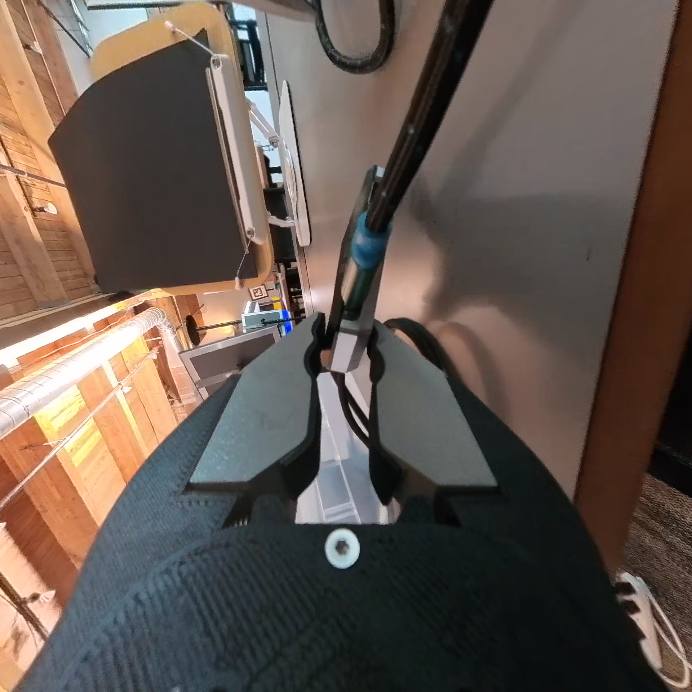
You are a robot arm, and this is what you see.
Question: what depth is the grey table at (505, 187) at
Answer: 9.8 cm.

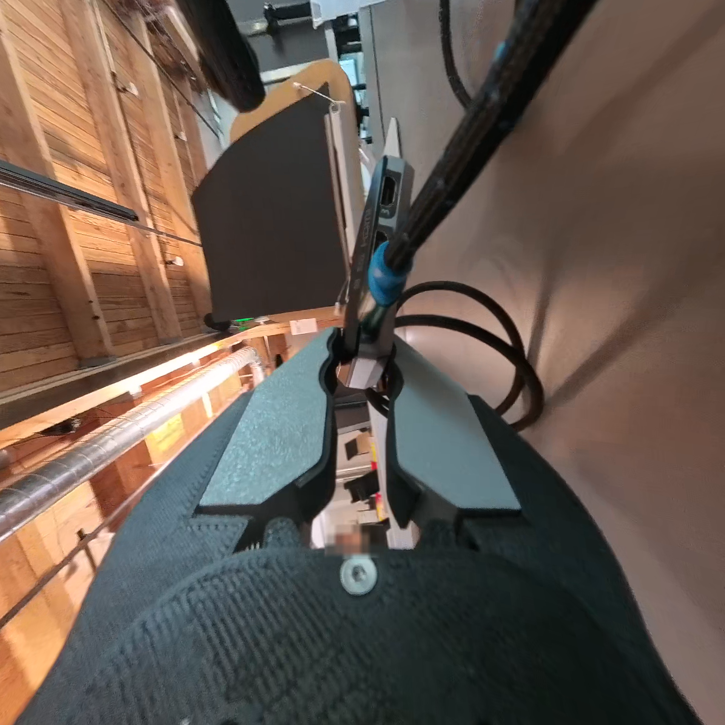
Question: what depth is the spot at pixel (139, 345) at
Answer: 371.8 cm.

